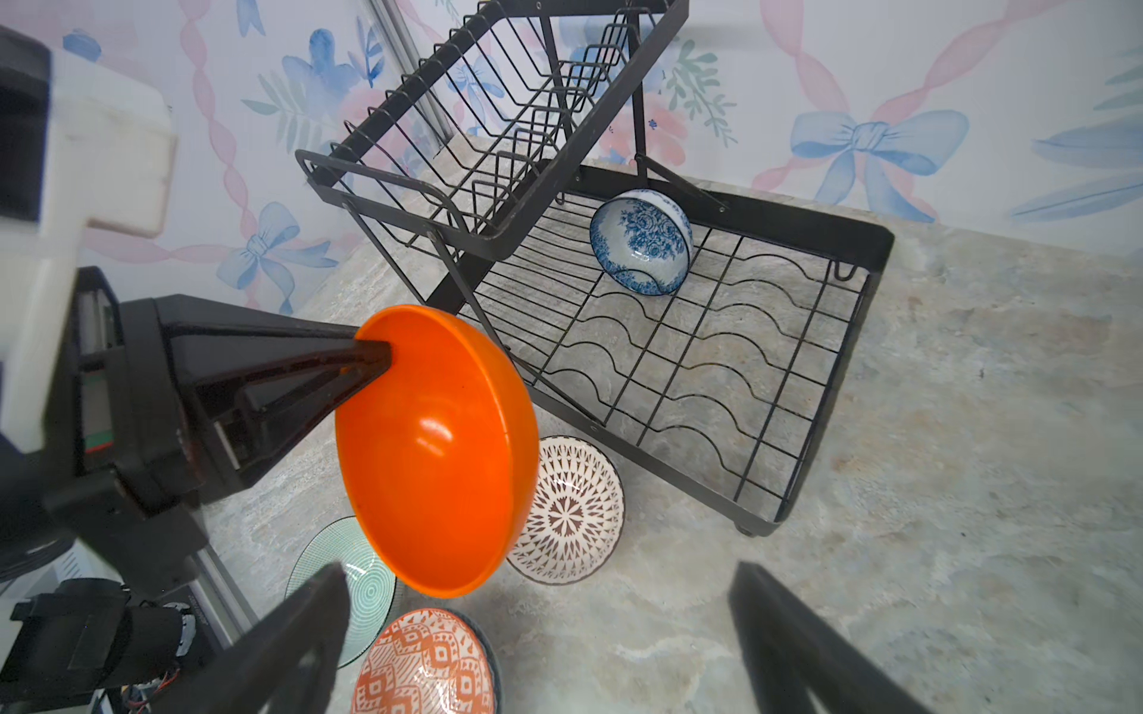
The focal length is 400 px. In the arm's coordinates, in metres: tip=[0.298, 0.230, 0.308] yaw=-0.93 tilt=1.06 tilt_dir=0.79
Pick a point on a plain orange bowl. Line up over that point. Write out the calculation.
Plain orange bowl: at (438, 435)
Going straight down, the gripper lands at: (624, 619)
Gap right in the picture ≈ -0.070 m
Gap up in the picture ≈ 0.071 m
Picture right, in the arm's axes = (cos(yaw), sin(yaw)) = (cos(-0.93), sin(-0.93)) = (0.598, -0.802)
Picture up, in the arm's axes = (-sin(yaw), cos(yaw)) = (0.802, 0.598)
Move = gap right × picture right + gap up × picture up = -0.070 × (0.598, -0.802) + 0.071 × (0.802, 0.598) = (0.015, 0.099) m
New position = tip + move = (0.298, 0.230) + (0.015, 0.099) = (0.313, 0.329) m
Distance to move = √(0.015² + 0.099²) = 0.100 m
Lined up already (within 0.02 m)? 0.100 ≥ 0.02, so no
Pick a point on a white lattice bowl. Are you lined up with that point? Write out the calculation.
White lattice bowl: at (573, 524)
Going straight down, the gripper lands at: (624, 619)
Gap right in the picture ≈ -0.038 m
Gap up in the picture ≈ 0.071 m
Picture right, in the arm's axes = (cos(yaw), sin(yaw)) = (cos(-0.93), sin(-0.93)) = (0.598, -0.802)
Picture up, in the arm's axes = (-sin(yaw), cos(yaw)) = (0.802, 0.598)
Move = gap right × picture right + gap up × picture up = -0.038 × (0.598, -0.802) + 0.071 × (0.802, 0.598) = (0.034, 0.073) m
New position = tip + move = (0.298, 0.230) + (0.034, 0.073) = (0.332, 0.303) m
Distance to move = √(0.034² + 0.073²) = 0.081 m
Lined up (within 0.02 m)? 0.081 ≥ 0.02, so no
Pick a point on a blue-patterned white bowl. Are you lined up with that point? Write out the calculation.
Blue-patterned white bowl: at (640, 226)
Going straight down, the gripper lands at: (624, 619)
Gap right in the picture ≈ 0.065 m
Gap up in the picture ≈ 0.361 m
Picture right, in the arm's axes = (cos(yaw), sin(yaw)) = (cos(-0.93), sin(-0.93)) = (0.598, -0.802)
Picture up, in the arm's axes = (-sin(yaw), cos(yaw)) = (0.802, 0.598)
Move = gap right × picture right + gap up × picture up = 0.065 × (0.598, -0.802) + 0.361 × (0.802, 0.598) = (0.328, 0.164) m
New position = tip + move = (0.298, 0.230) + (0.328, 0.164) = (0.626, 0.394) m
Distance to move = √(0.328² + 0.164²) = 0.367 m
Lined up (within 0.02 m)? 0.367 ≥ 0.02, so no
